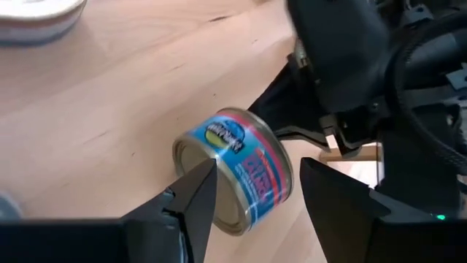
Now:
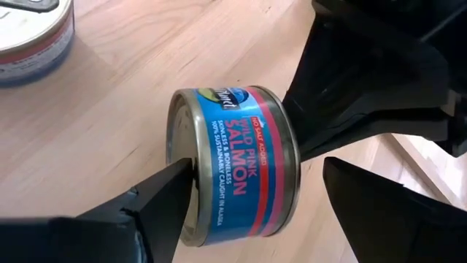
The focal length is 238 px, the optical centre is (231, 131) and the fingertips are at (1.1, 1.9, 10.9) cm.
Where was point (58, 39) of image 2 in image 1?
[68, 20]
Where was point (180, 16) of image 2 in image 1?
[178, 26]
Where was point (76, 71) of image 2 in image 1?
[73, 47]
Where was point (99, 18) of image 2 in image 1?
[104, 9]
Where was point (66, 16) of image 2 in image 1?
[82, 4]
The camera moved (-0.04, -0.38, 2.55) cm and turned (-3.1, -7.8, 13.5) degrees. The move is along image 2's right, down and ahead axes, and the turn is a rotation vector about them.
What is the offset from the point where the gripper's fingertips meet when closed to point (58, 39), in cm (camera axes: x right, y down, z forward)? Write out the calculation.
Match in image 1: (68, 20)
Lens distortion: small
Without the rotation = (68, 20) rotated by (3.1, 7.8, -13.5) degrees = (88, 50)
Parallax in x = 88 - 58 = 30 px
Pixels from centre = 88 - 231 = -143 px
Depth = (focal length * move right - pixels from centre * move ahead) / parallax = (238 * (-0.04) - (-143) * 2.55) / 30 = (-9.52 - (-364.65)) / 30 = 355.13 / 30 = 11.8 cm
Right of the camera = (x - centre x) * depth / focal length = (58 - 231) * 11.8 / 238 = -8.6 cm
Down from the camera = (y - centre y) * depth / focal length = (39 - 131) * 11.8 / 238 = -4.6 cm
From the fingertips = (right, down, depth) - fingertips = (-8.6, -4.6, 11.8) - (1.1, 1.9, 10.9) = (-9.7, -6.5, 0.9) cm
Between the fingers? no
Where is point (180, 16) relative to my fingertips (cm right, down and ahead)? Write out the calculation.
Match in image 1: (178, 26)
Lens distortion: small
Without the rotation = (178, 26) rotated by (3.1, 7.8, -13.5) degrees = (186, 25)
Parallax in y = 25 - 16 = 9 px, too small to triangulate
Depth by eye ~ 19.2 cm
Right of the camera = (x - centre x) * depth / focal length = (180 - 231) * 19.2 / 238 = -4.1 cm
Down from the camera = (y - centre y) * depth / focal length = (16 - 131) * 19.2 / 238 = -9.3 cm
From the fingertips = (right, down, depth) - fingertips = (-4.1, -9.3, 19.2) - (1.1, 1.9, 10.9) = (-5.2, -11.2, 8.3) cm
Between the fingers? no
